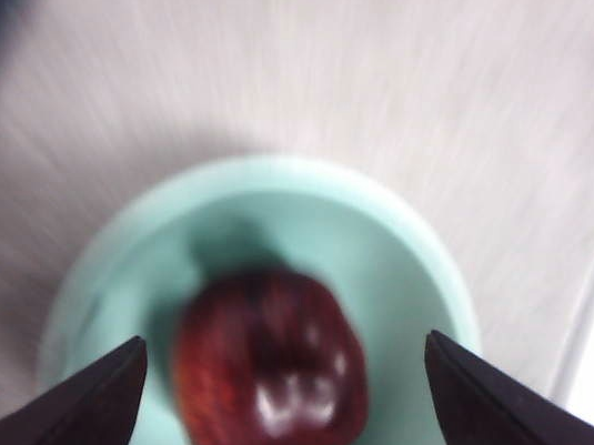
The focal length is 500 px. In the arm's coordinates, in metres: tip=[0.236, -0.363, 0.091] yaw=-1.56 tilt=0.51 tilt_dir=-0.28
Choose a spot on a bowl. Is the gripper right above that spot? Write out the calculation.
Bowl: at (229, 214)
Where the gripper would land: (280, 339)
Gap right in the picture ~ -0.014 m
Gap up in the picture ~ 0.042 m
Picture right, in the arm's axes = (cos(yaw), sin(yaw)) = (cos(-1.56), sin(-1.56)) = (0.011, -1.000)
Picture up, in the arm's axes = (-sin(yaw), cos(yaw)) = (1.000, 0.011)
Move = gap right * picture right + gap up * picture up = -0.014 * (0.011, -1.000) + 0.042 * (1.000, 0.011) = (0.042, 0.014) m
New position = tip + move = (0.236, -0.363) + (0.042, 0.014) = (0.278, -0.349) m
Length of the move = sqrt(0.042**2 + 0.014**2) = 0.044 m
Lined up (within 0.02 m)? 0.044 >= 0.02, so no
